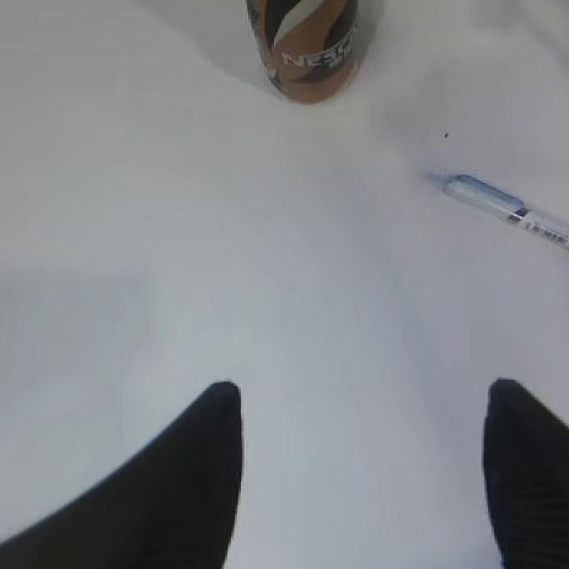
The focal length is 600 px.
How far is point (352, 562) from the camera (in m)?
0.345
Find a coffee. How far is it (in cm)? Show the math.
Position in the image: (305, 38)
Edge pixels: (257, 46), (358, 46)
Size in the image = 358 - 257 = 101 px
Actual size ≈ 5.5 cm
Depth = focal length · actual size / size in the image = 600 · 5.5 / 101 = 32.7 cm
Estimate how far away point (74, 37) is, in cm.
38.0
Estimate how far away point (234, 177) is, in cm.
37.1
